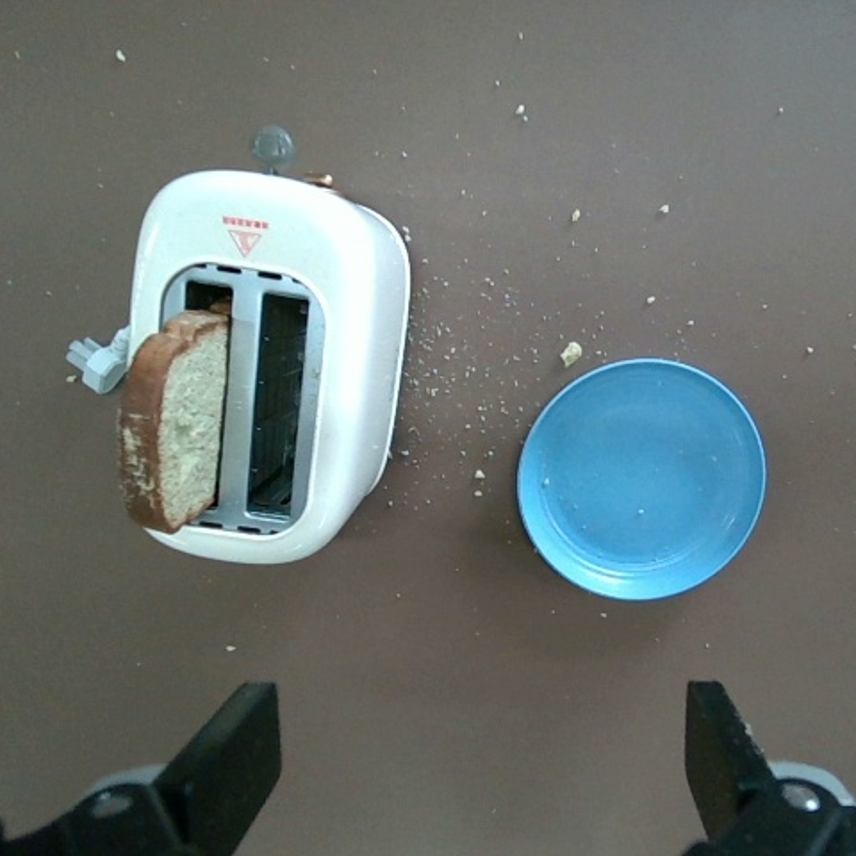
Is the toaster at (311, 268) on the gripper's right or left side? Answer in JSON. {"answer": "left"}
is the gripper right of the blue plate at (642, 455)
Answer in JSON. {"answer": false}
I need the approach-axis distance from the fingertips to the toaster. Give it in inches. No need to be exact. Answer in JSON. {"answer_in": 9}
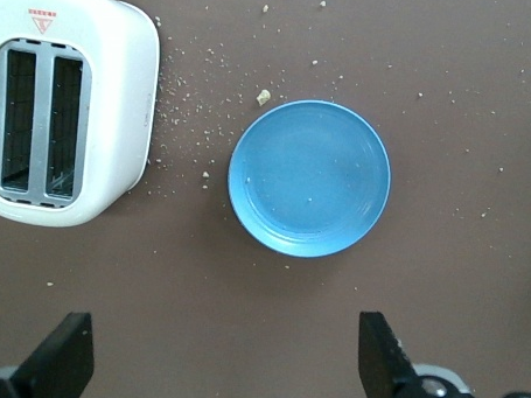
Is the white toaster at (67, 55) on the gripper's right or left side? Answer in JSON. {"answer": "left"}
is the gripper right of the blue plate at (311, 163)
Answer in JSON. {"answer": false}
I need the approach-axis distance from the fingertips to the blue plate. Give it in inches. No need to be exact. Answer in JSON. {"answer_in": 16}
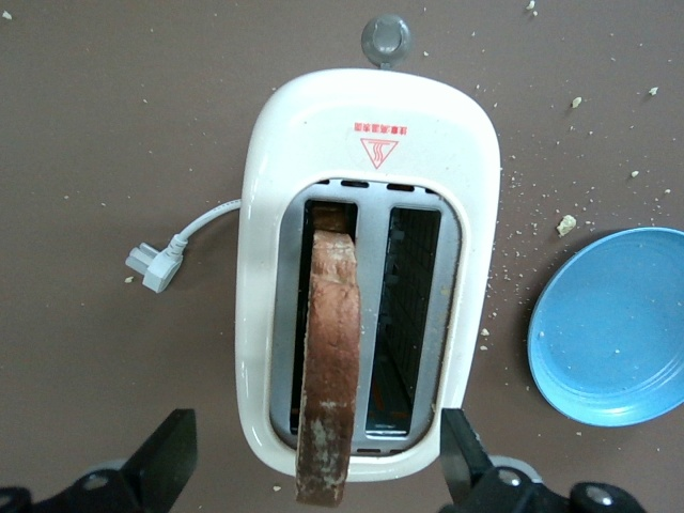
Is the blue plate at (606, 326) on the gripper's right or left side? Answer in JSON. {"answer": "right"}
I need the approach-axis distance from the fingertips to the blue plate. Give it in inches. No need to be exact. Answer in JSON. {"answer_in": 9}
